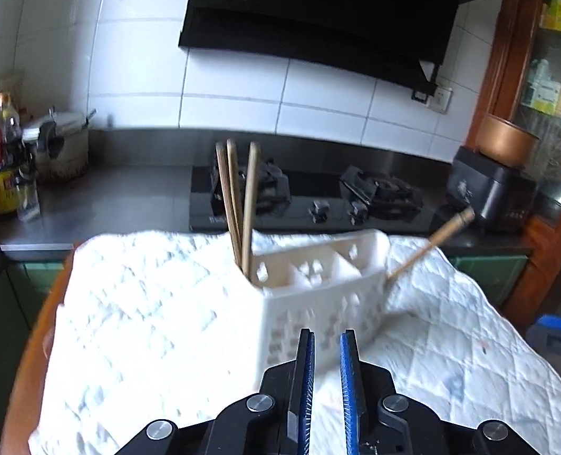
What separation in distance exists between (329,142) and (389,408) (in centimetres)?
113.8

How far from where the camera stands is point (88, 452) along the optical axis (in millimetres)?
215

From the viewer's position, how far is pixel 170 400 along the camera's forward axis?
296mm

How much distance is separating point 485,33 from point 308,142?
3.159 ft

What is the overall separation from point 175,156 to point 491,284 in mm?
1157

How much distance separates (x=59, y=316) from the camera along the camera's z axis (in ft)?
1.168

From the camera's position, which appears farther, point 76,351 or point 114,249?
point 114,249

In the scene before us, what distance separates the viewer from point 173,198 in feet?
2.605

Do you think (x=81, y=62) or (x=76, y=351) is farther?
(x=81, y=62)

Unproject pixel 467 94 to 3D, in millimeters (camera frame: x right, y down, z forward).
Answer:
(787, -611, 1168)

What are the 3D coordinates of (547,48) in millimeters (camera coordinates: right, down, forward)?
(1047, -797, 848)

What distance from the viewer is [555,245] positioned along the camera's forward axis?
2.785ft

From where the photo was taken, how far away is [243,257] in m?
0.277

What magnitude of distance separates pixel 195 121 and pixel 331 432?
992 mm

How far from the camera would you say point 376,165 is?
121.9cm

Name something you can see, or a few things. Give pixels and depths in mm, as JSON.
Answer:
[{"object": "quilted white cloth", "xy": [154, 328], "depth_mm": 386}, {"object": "slant", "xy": [434, 240], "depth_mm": 276}, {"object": "dark appliance", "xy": [491, 188], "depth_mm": 888}, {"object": "black gas hob", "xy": [323, 204], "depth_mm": 815}, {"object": "white utensil caddy", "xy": [323, 297], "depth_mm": 287}]

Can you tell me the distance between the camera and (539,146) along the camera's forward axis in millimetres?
962
